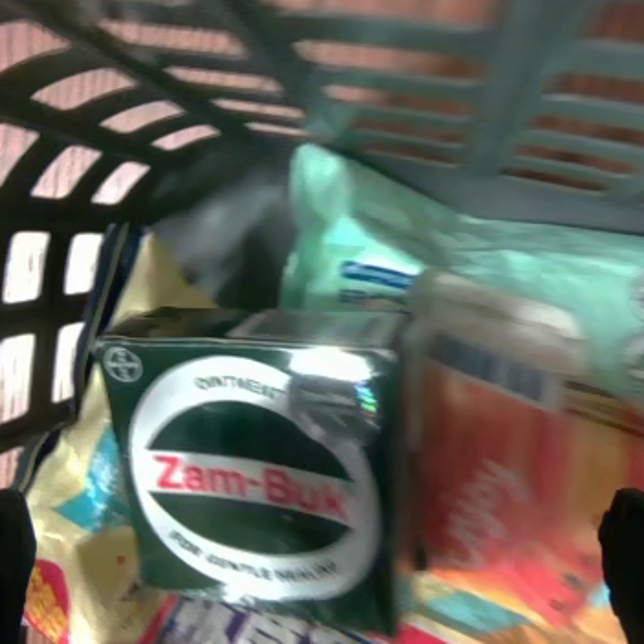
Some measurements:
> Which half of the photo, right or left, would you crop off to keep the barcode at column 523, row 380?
left
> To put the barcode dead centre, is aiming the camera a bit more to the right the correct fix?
yes
